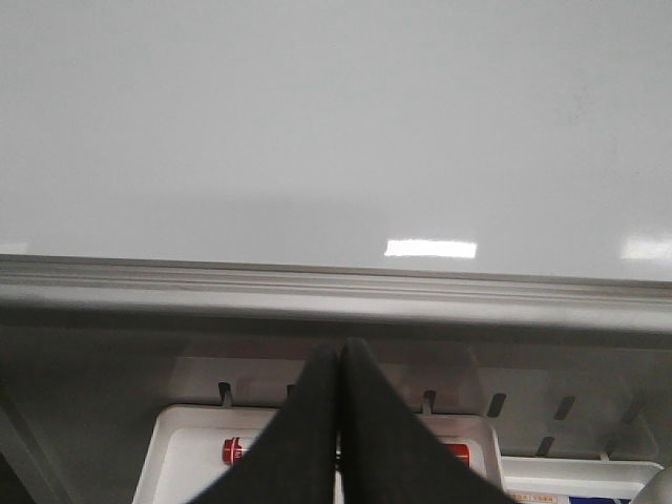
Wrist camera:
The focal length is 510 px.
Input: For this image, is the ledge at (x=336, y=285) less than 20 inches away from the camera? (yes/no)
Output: yes
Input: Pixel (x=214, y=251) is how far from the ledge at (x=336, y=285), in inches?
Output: approximately 1.9 inches
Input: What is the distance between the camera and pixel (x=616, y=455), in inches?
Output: approximately 13.6 inches
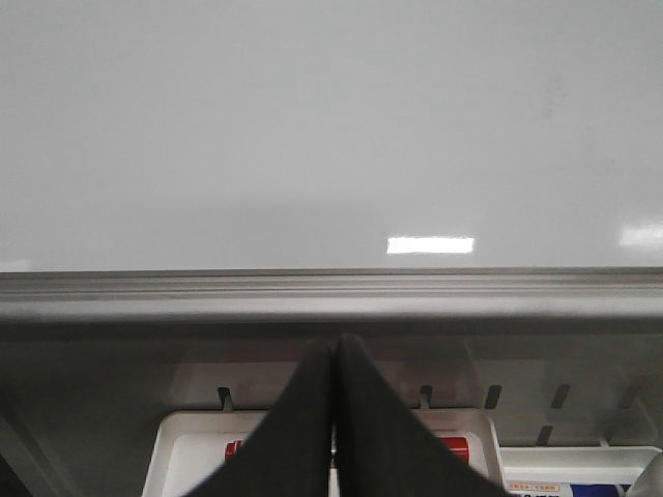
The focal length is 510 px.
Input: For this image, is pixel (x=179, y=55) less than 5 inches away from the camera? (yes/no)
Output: no
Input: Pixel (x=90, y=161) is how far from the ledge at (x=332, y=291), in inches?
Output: approximately 4.2 inches
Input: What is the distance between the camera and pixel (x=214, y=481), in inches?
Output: approximately 2.5 inches
